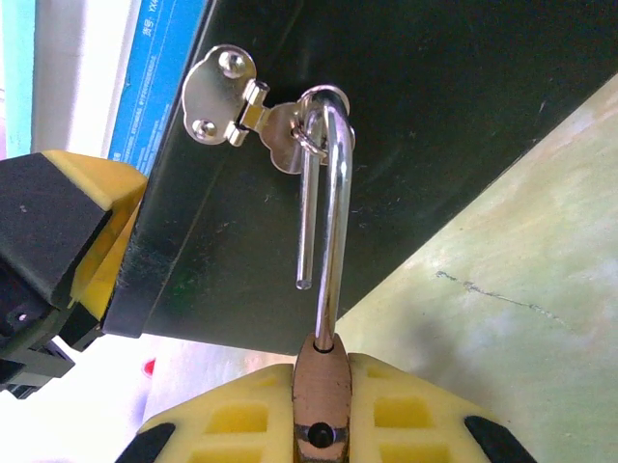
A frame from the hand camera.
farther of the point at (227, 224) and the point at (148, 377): the point at (148, 377)
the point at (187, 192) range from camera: 9.7 centimetres
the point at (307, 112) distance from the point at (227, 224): 4.5 centimetres
